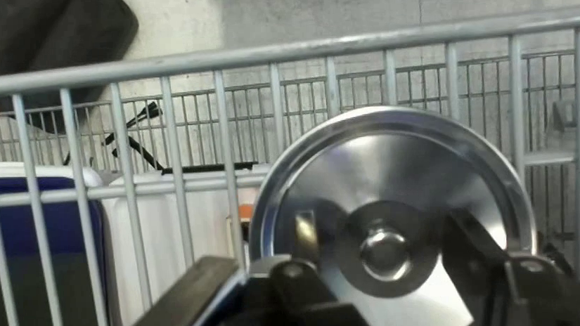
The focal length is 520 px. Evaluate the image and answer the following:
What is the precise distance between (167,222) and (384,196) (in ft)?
1.66

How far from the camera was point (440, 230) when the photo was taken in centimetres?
17.8

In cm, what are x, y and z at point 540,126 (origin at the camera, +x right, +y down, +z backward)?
(37.3, -5.4, -76.5)

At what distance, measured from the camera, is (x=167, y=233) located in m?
0.65

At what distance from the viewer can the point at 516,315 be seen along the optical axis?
0.10 metres

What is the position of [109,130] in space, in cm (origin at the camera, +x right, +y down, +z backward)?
(-32.9, -5.9, -95.0)

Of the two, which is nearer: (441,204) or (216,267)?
(216,267)

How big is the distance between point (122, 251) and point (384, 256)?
0.55 meters

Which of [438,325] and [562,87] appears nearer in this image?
[438,325]

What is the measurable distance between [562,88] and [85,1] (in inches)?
29.41

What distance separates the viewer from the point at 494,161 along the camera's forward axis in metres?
0.17

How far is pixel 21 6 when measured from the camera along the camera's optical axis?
812 millimetres

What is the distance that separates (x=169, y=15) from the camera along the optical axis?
927 mm

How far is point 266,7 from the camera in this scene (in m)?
0.90

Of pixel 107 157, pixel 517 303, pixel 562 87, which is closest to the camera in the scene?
pixel 517 303

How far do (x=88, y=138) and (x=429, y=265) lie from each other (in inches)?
35.11

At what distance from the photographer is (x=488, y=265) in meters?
0.13

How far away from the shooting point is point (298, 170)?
182 mm

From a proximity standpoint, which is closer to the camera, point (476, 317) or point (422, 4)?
point (476, 317)

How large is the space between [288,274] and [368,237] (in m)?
0.06

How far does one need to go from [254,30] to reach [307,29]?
0.301 feet

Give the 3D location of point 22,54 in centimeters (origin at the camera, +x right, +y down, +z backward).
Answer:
(-42.4, -17.1, -83.6)

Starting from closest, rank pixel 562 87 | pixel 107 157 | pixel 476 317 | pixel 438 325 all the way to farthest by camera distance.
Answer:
pixel 476 317, pixel 438 325, pixel 562 87, pixel 107 157
